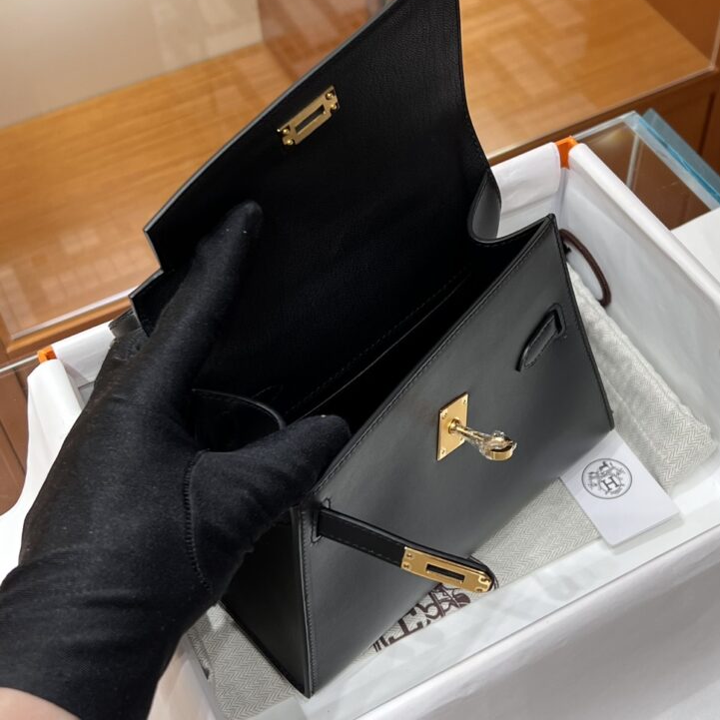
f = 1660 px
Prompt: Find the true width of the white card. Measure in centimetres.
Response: 4.7 cm

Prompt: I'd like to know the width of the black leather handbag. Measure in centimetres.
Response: 18.3 cm

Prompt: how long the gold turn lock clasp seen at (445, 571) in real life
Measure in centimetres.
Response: 3.9 cm

